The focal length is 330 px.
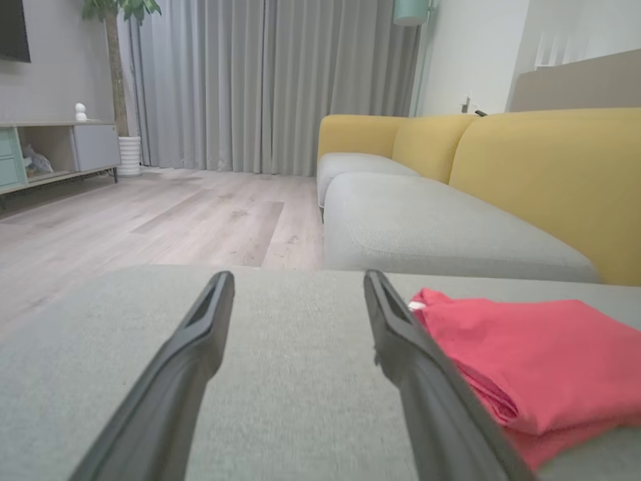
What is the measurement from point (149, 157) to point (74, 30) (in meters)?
1.333

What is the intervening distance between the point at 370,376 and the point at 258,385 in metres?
0.091

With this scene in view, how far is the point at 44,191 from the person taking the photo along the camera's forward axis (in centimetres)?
219.3

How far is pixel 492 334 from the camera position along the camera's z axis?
0.273 meters

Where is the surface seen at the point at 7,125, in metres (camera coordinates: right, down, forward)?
(-1.611, -0.597, 1.532)

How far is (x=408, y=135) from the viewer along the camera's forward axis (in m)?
2.364

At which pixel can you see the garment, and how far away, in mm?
[543, 354], 253 mm

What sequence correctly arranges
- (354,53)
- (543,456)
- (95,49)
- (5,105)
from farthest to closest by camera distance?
1. (354,53)
2. (95,49)
3. (5,105)
4. (543,456)

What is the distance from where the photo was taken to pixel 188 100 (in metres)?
3.397

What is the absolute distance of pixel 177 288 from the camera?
394mm

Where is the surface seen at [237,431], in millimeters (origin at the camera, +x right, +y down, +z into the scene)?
(-56, 129, 209)

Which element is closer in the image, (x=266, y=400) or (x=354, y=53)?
(x=266, y=400)

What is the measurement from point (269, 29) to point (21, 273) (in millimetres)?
3123

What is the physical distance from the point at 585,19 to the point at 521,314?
2019 millimetres

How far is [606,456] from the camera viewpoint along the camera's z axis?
0.701 ft

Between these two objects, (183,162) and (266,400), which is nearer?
(266,400)

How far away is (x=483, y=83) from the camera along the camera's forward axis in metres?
2.013

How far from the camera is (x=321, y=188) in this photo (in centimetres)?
204.2
